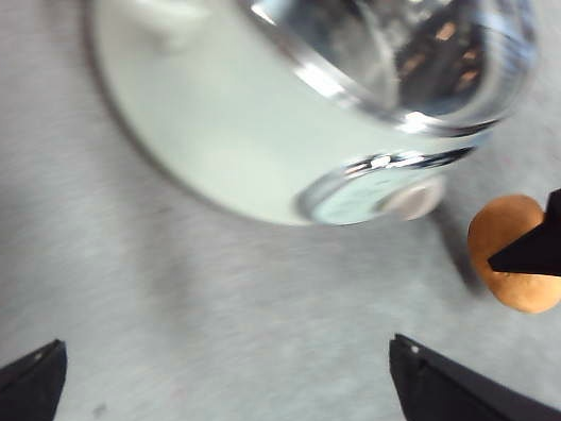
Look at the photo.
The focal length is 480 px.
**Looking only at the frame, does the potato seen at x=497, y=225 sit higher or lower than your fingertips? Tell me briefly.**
In the frame, the potato seen at x=497, y=225 appears higher than the fingertips.

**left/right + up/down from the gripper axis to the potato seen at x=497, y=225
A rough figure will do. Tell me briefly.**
Go 20 cm right and 3 cm down.

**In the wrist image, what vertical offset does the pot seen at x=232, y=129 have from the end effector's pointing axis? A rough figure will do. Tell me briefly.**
Offset is 5 cm up.

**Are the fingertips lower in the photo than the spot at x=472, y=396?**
No.

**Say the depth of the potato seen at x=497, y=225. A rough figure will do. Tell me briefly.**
Maybe 35 cm.

